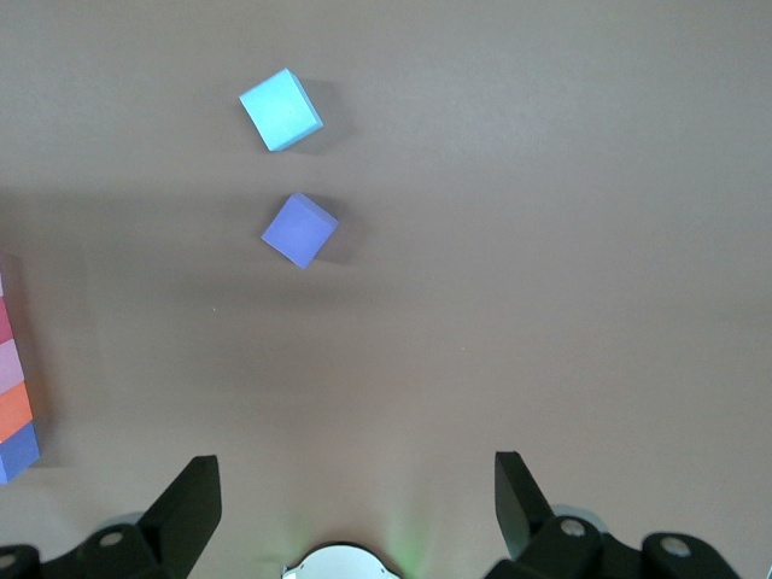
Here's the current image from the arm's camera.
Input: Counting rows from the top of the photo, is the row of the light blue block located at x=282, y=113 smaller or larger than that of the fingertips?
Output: smaller
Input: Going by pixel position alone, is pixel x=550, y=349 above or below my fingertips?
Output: above
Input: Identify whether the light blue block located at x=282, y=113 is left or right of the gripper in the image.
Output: left
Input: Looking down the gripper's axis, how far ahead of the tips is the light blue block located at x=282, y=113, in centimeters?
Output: about 34.6 centimeters
